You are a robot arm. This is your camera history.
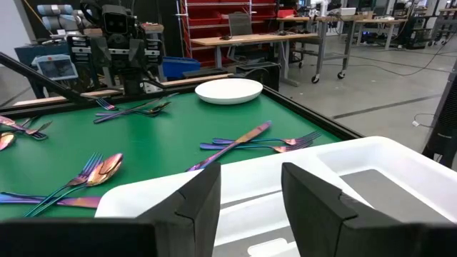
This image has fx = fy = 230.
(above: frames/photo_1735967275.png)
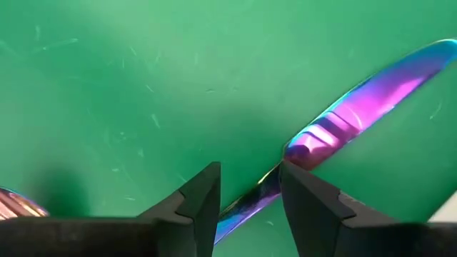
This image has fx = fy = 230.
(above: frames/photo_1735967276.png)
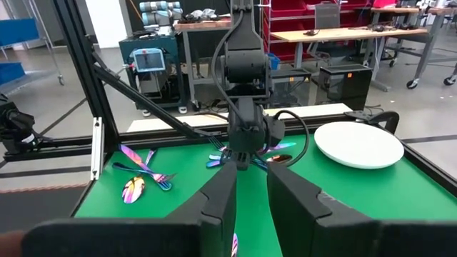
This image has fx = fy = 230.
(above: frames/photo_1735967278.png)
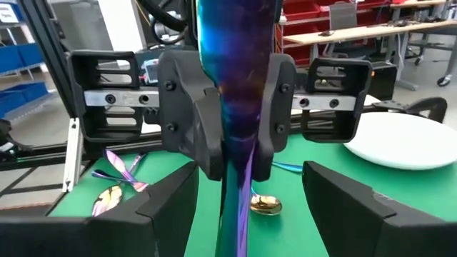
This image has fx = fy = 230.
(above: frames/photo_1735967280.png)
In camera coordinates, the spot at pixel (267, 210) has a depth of 0.3 m.
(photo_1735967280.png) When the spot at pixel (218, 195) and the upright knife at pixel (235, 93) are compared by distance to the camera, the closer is the upright knife at pixel (235, 93).
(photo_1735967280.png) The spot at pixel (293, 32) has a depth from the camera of 3.4 m.
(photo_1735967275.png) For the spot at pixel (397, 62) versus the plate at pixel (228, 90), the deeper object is the spot at pixel (397, 62).
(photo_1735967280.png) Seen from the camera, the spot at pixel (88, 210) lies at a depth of 0.4 m.
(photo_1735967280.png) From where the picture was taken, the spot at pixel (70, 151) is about 0.5 m away.
